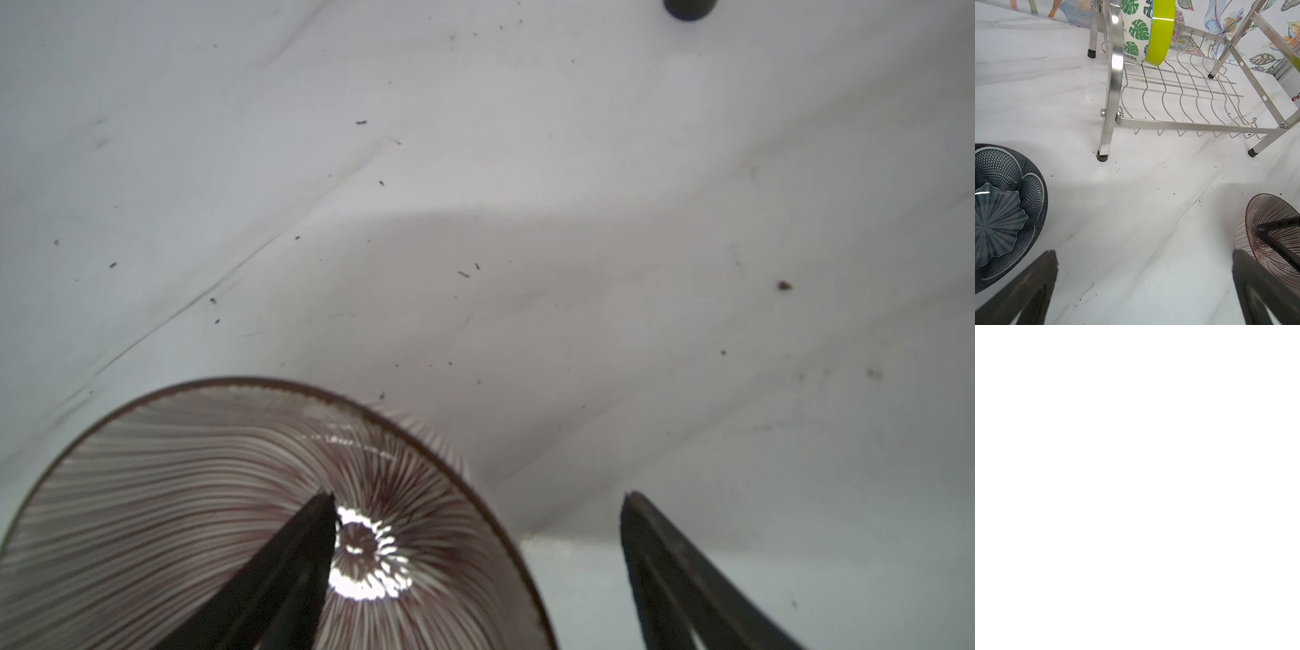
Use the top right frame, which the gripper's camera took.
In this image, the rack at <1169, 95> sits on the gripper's right.
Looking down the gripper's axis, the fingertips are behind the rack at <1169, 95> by 34.6 centimetres.
